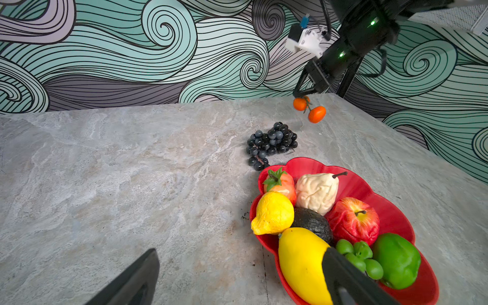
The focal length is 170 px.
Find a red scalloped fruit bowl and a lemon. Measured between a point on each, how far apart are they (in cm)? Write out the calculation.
Red scalloped fruit bowl: at (421, 293), depth ≈ 20.8 cm
Lemon: at (275, 213), depth ≈ 22.3 cm
Gap in the image plane ≈ 19.6 cm
Depth gap = 22.3 - 20.8 = 1.5 cm
Straight-line distance = √(gap in the image plane² + depth gap²) = √(19.6² + 1.5²) = 19.7 cm
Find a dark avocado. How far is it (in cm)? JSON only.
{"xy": [309, 219], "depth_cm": 25.0}
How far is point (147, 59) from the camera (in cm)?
48.6
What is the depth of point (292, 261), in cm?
19.0
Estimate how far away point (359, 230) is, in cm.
23.9
